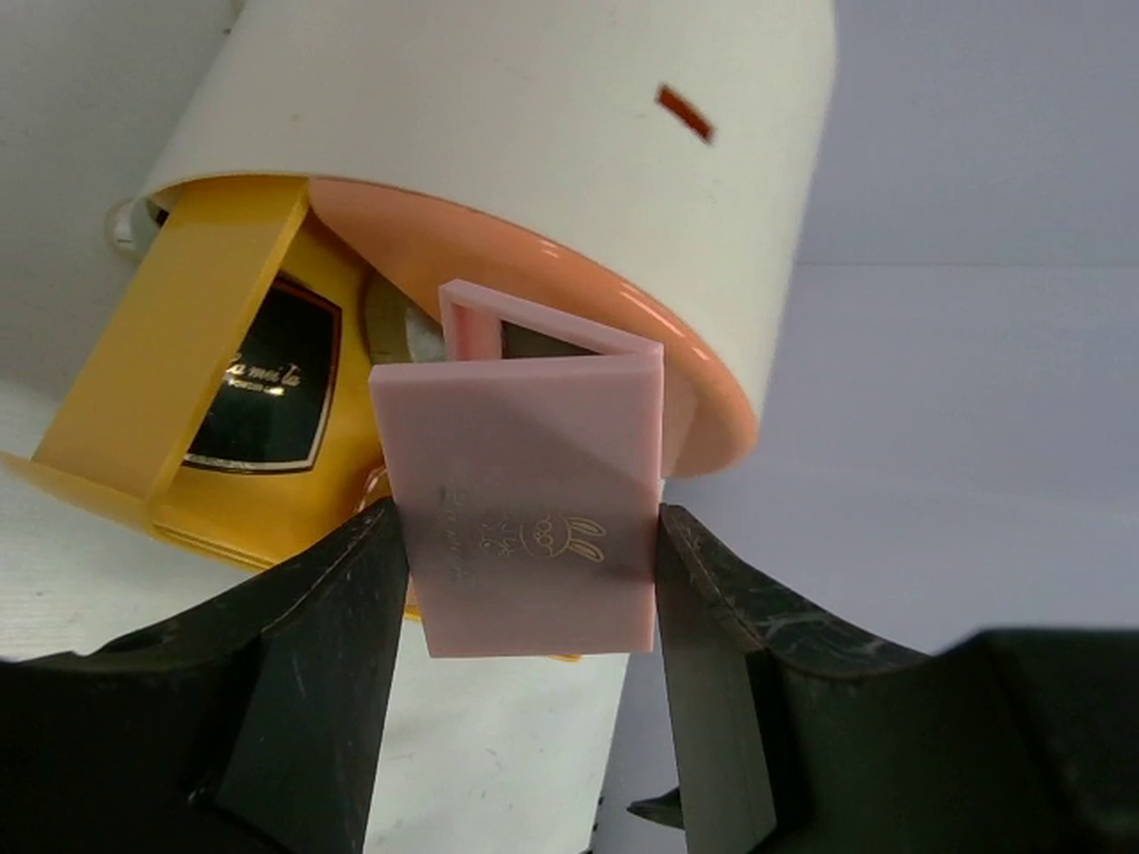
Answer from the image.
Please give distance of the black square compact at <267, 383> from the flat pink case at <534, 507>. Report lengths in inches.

5.2 inches

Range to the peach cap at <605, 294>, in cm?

17.4 centimeters

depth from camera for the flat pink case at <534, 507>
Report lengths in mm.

138 millimeters

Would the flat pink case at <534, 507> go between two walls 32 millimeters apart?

No

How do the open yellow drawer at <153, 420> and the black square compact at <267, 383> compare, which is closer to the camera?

The open yellow drawer

